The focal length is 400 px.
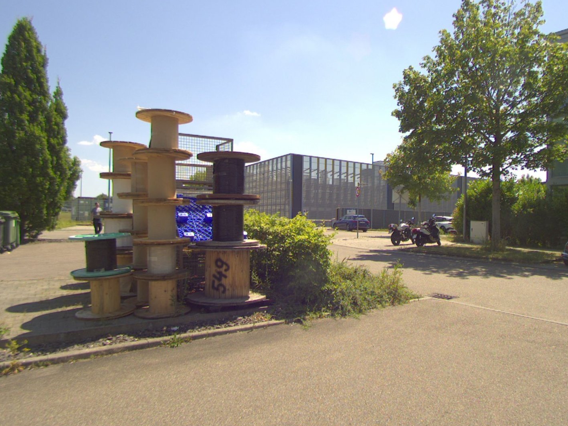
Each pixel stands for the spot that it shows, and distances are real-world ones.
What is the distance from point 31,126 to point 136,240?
14570 mm

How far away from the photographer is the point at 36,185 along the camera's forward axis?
56.8 feet

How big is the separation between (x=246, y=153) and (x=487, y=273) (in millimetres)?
7676

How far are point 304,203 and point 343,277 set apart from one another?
1748 inches

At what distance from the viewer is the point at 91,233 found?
5.87m

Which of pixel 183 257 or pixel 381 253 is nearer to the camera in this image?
pixel 183 257

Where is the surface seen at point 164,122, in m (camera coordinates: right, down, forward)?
(-1.70, -1.24, 5.81)

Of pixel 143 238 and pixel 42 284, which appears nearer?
pixel 143 238

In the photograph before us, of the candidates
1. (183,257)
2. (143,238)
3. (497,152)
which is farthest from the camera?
(497,152)

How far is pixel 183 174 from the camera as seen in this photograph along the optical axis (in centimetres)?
830

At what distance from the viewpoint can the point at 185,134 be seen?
296 inches

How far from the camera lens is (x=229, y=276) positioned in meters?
6.12

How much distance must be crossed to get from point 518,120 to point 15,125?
20.1 m

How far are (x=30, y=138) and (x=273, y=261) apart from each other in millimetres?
14749

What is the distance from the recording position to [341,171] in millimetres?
54708

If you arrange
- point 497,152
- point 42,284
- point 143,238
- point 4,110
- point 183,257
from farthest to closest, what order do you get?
1. point 4,110
2. point 497,152
3. point 42,284
4. point 183,257
5. point 143,238

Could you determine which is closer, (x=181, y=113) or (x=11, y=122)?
(x=181, y=113)

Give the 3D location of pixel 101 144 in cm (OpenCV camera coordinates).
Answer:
(-326, -118, 732)

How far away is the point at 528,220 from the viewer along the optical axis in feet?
59.4

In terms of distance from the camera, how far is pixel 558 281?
9066 millimetres

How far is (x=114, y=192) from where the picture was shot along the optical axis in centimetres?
723

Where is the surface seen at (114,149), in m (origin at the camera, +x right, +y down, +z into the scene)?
(-2.99, -1.08, 7.24)

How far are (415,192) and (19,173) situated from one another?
901 inches
